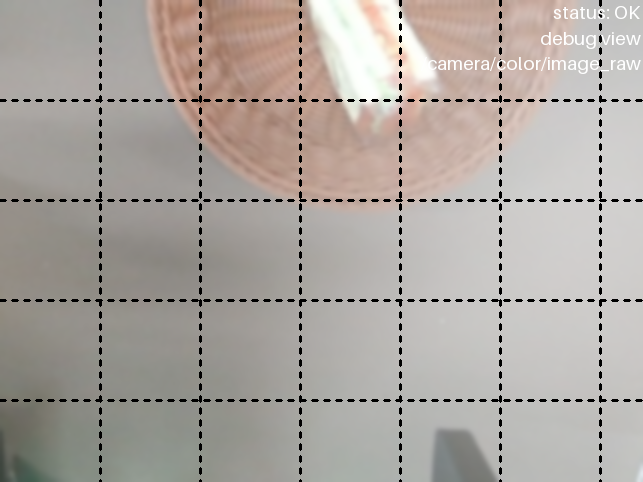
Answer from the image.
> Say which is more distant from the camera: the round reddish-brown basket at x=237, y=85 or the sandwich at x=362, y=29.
the round reddish-brown basket
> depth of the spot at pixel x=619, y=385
66.8 centimetres
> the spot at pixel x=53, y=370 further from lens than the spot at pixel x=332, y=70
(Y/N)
Y
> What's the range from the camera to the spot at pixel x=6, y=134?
58.7 centimetres
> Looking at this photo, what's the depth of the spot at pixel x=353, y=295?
63.8 centimetres
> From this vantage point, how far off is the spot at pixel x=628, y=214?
60.9 centimetres
